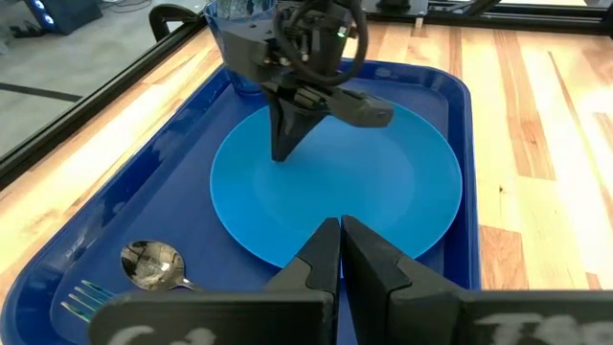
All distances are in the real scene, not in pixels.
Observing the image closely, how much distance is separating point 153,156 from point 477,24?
575 mm

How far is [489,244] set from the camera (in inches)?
10.74

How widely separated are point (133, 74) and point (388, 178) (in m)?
0.431

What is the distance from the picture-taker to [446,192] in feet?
0.947

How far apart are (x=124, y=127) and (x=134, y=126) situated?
13 millimetres

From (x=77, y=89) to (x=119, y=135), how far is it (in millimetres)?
2327

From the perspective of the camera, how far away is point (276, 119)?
0.316 m

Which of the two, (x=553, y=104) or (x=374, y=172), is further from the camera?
(x=553, y=104)

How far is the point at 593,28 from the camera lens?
0.508 metres

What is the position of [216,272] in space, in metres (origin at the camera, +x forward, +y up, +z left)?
(0.268, -0.084, 0.080)

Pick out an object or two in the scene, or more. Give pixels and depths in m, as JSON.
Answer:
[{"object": "teal fork", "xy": [80, 297], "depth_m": 0.258}, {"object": "spoon", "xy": [149, 264], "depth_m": 0.251}]

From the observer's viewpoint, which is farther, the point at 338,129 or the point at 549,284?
the point at 338,129

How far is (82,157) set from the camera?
14.84 inches

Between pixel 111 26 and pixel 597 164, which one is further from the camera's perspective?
pixel 111 26

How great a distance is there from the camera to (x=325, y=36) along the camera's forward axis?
0.844 feet

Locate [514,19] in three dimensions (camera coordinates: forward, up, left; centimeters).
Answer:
(53.3, 27.1, -35.7)

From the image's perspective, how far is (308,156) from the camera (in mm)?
354

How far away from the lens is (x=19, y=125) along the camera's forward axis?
1.935m
